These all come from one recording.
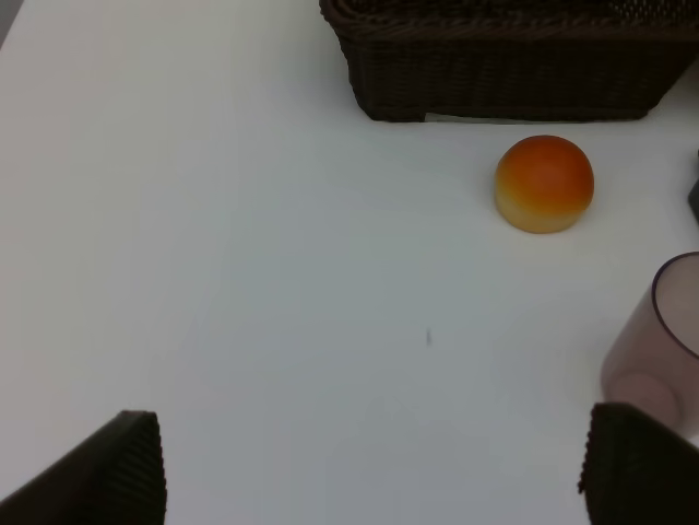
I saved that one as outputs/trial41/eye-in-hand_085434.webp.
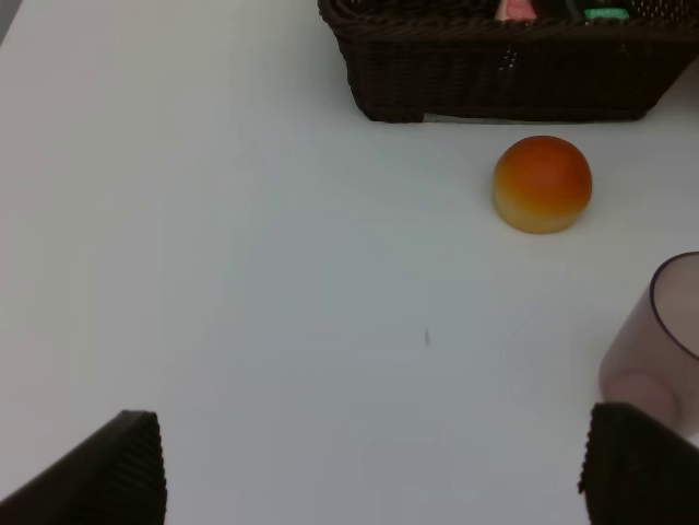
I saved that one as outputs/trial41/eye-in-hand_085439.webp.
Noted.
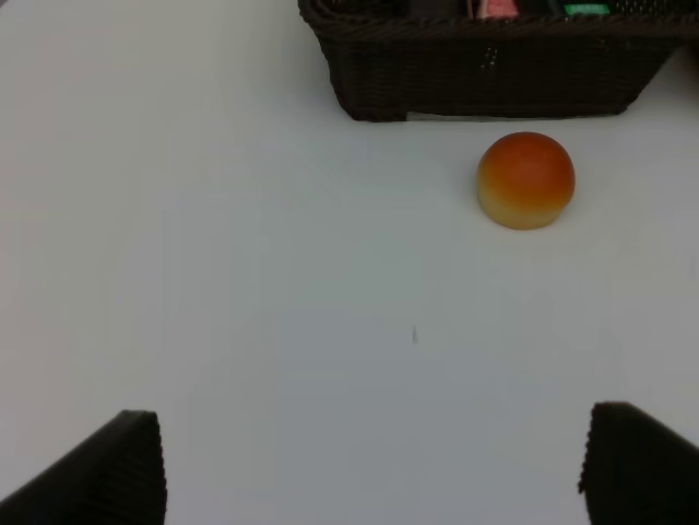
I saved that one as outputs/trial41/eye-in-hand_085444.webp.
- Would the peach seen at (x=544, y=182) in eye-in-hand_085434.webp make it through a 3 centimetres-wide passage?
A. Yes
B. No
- B
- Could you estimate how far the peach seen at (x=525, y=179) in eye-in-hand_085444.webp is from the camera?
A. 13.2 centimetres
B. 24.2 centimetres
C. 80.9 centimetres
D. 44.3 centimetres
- D
